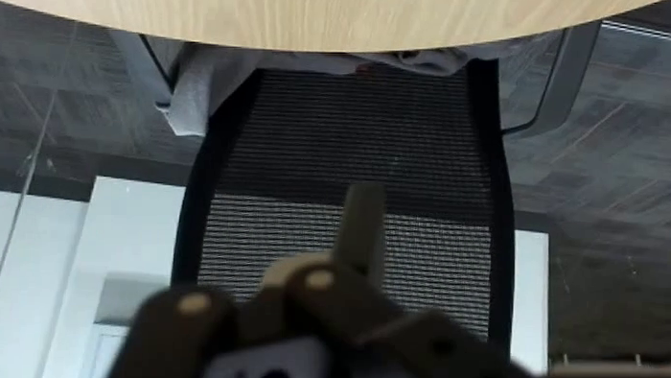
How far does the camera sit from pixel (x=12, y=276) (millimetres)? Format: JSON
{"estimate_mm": 3152}

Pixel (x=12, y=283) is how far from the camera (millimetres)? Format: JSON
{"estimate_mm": 3143}

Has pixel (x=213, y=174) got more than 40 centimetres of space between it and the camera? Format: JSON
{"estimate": true}

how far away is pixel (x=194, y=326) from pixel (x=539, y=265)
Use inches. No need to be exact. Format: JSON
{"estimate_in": 146}

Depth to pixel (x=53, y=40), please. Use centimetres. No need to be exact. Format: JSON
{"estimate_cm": 220}

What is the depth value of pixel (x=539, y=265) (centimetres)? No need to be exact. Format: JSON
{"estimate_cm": 362}

